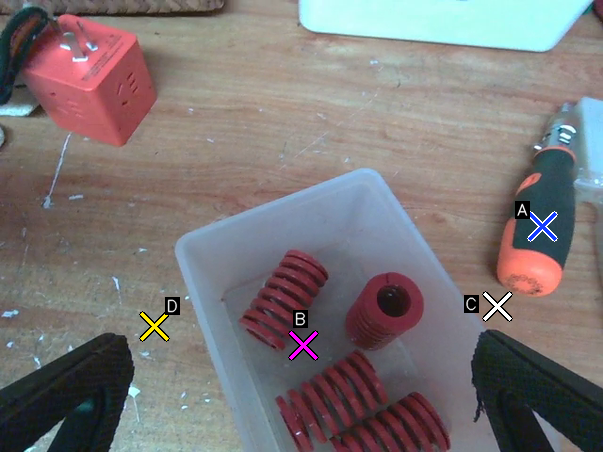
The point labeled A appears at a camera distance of 22.1 centimetres.
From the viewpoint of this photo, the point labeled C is 23.3 centimetres away.
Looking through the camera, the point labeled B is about 21.6 centimetres away.
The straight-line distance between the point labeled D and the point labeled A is 24.3 centimetres.
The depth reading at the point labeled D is 21.9 centimetres.
